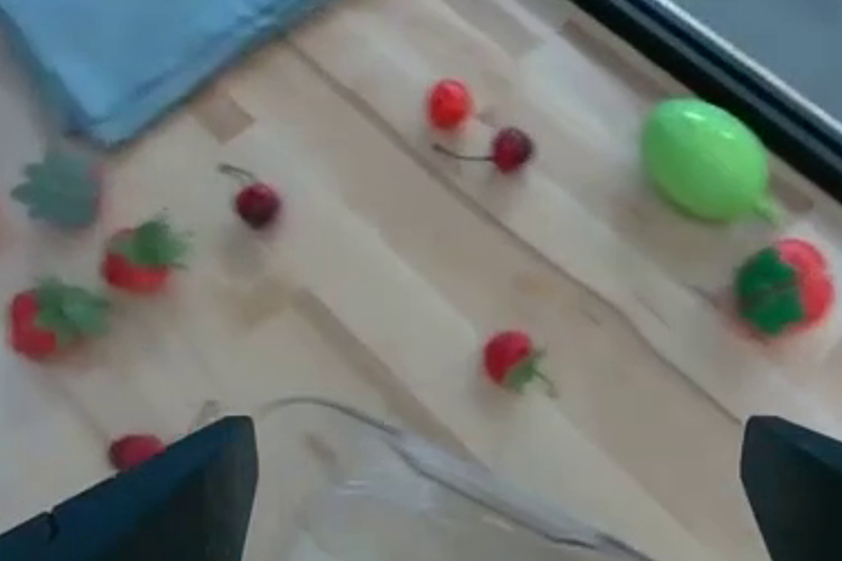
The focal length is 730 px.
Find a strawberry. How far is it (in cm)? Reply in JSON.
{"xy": [56, 311], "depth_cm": 34.7}
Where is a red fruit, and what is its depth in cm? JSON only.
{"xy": [447, 101], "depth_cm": 38.4}
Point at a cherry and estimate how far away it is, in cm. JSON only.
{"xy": [260, 202], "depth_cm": 36.7}
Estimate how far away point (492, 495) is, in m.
0.332
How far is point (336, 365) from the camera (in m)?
0.354
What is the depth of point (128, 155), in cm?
39.8
